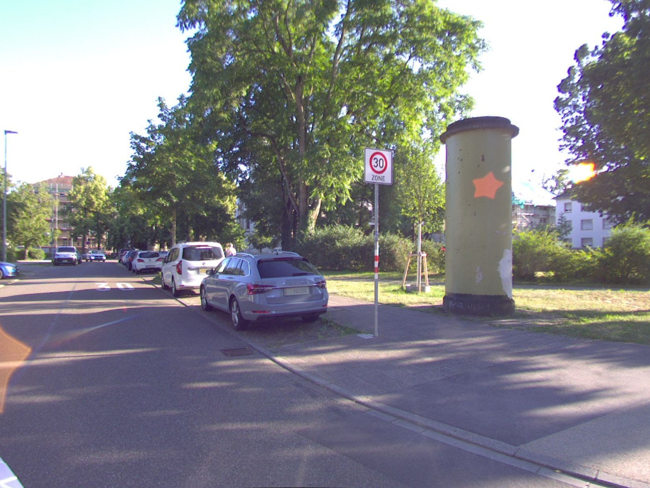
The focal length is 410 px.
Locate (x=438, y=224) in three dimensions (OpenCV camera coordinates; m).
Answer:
(13.58, -2.26, 50.03)

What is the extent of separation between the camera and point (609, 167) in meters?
52.3

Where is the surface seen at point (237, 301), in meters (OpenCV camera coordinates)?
(-1.74, 1.11, 7.92)

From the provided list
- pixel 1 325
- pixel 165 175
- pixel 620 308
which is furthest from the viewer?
pixel 165 175

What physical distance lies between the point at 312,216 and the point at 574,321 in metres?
19.3

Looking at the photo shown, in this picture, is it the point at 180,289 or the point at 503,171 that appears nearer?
the point at 503,171

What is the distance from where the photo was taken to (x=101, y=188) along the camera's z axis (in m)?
74.9

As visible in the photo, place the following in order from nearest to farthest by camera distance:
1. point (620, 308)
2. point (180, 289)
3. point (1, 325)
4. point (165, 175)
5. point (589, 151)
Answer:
point (1, 325)
point (620, 308)
point (180, 289)
point (165, 175)
point (589, 151)

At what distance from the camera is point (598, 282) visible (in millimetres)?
16686

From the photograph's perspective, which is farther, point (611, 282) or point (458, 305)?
point (611, 282)

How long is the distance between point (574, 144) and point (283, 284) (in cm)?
5492

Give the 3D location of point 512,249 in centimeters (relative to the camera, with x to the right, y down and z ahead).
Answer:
(402, 12, 906)

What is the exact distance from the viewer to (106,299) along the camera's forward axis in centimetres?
1209

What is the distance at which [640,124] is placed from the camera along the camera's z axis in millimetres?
11346

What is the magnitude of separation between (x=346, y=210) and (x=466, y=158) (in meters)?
21.8

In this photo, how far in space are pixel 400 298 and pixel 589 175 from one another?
47.8 metres

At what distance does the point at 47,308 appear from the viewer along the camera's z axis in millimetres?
10101

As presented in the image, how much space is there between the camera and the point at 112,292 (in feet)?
47.5

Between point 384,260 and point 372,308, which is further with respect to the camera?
point 384,260

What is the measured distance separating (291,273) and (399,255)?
576 inches

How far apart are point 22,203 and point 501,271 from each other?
64.7 m

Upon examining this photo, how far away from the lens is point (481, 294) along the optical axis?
8.88 m

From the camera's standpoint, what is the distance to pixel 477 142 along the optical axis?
8.92 meters
